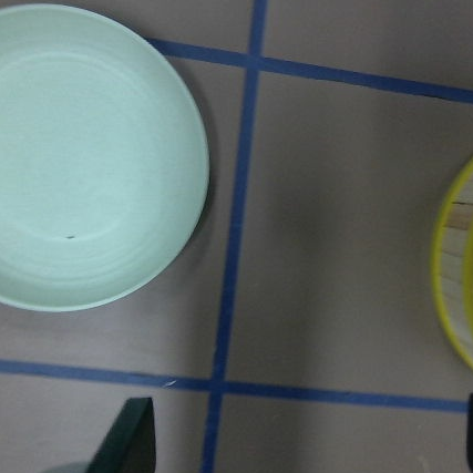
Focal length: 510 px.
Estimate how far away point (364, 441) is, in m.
0.399
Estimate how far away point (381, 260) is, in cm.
38.9
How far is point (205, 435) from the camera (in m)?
0.387
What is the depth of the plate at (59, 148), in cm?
33.6
